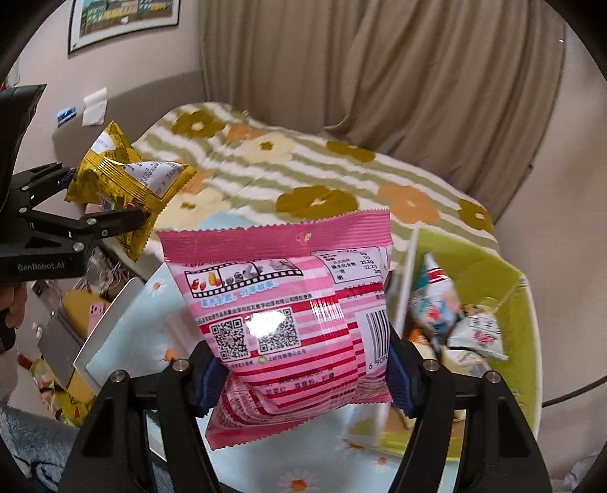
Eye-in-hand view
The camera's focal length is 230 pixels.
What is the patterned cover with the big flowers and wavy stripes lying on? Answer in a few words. On the bed.
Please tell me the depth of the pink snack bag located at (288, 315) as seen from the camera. about 3.2 inches
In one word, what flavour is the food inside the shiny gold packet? Unknown
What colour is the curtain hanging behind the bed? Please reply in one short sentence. The curtain is a brownish beige.
